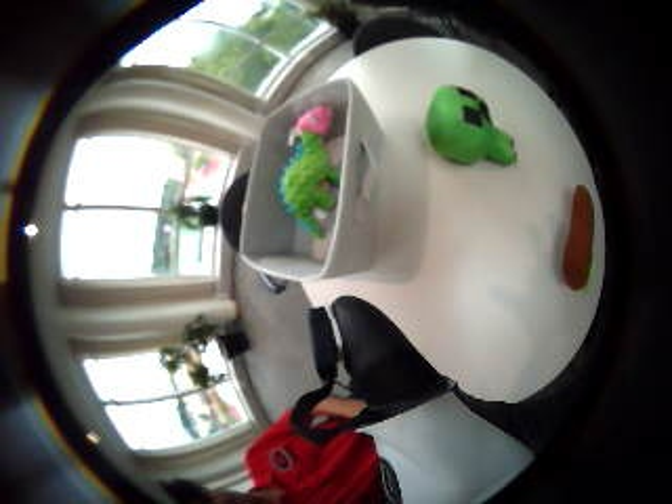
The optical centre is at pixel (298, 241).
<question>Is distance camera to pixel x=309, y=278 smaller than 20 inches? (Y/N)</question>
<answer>Y</answer>
